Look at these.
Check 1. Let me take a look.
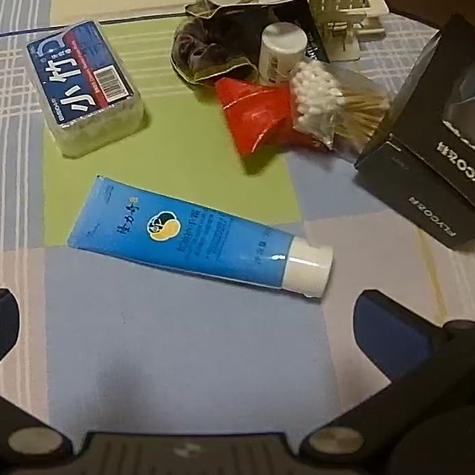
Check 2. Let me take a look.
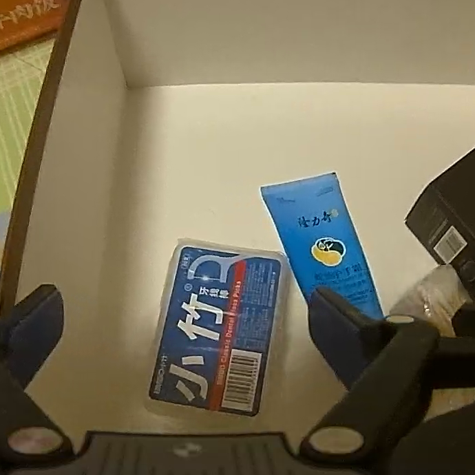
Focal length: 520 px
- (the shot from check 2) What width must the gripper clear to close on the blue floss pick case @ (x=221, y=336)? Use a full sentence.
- The true width of the blue floss pick case @ (x=221, y=336) is 0.052 metres.
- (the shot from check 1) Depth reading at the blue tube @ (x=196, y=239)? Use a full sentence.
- The camera's distance to the blue tube @ (x=196, y=239) comes out to 0.262 metres.
